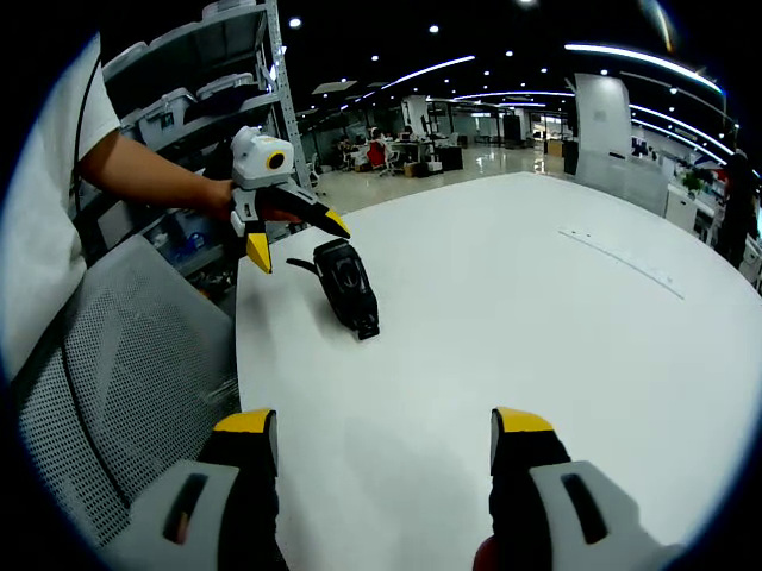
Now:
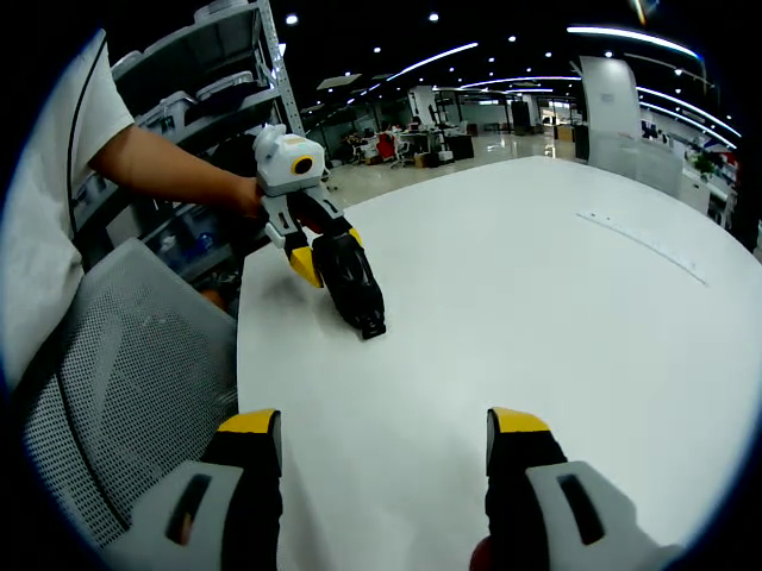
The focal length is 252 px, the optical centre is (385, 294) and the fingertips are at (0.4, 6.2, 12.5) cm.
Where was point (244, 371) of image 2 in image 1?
[242, 370]
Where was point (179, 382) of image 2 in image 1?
[179, 377]
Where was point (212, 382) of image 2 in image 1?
[212, 378]
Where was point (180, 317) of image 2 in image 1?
[179, 314]
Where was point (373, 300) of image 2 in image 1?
[369, 305]
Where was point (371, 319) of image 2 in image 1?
[366, 322]
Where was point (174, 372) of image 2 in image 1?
[173, 368]
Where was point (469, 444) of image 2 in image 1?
[462, 447]
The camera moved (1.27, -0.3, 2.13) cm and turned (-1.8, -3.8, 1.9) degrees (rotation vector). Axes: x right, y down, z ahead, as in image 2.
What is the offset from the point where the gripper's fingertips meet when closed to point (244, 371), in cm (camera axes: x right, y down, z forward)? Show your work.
Match in image 1: (242, 370)
Lens distortion: large, but it mostly cancels out here
Corrected for the turn = (242, 370) rotated by (1.8, 3.8, -1.9) degrees = (267, 363)
Parallax in x = 267 - 244 = 23 px
Pixels from centre = 267 - 385 = -118 px
Depth = (focal length × move right - pixels from centre × move ahead) / parallax = (252 × 1.27 - (-118) × 2.13) / 23 = (320.04 - (-251.34)) / 23 = 571.38 / 23 = 24.8 cm
Right of the camera ≈ -16.1 cm
Down from the camera ≈ 8.9 cm
Offset = (right, down, depth) - fingertips = (-16.1, 8.9, 24.8) - (0.4, 6.2, 12.5) = (-16.5, 2.7, 12.3) cm
Would closing now pinch that exact spot? no
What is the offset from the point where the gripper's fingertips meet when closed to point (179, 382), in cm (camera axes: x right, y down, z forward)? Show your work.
Match in image 1: (179, 377)
Lens distortion: too large to triangulate
Depth by eye ≈ 17.4 cm
Right of the camera ≈ -20.2 cm
Down from the camera ≈ 8.6 cm
Offset = (right, down, depth) - fingertips = (-20.2, 8.6, 17.4) - (0.4, 6.2, 12.5) = (-20.6, 2.4, 4.9) cm
Would closing now pinch that exact spot? no
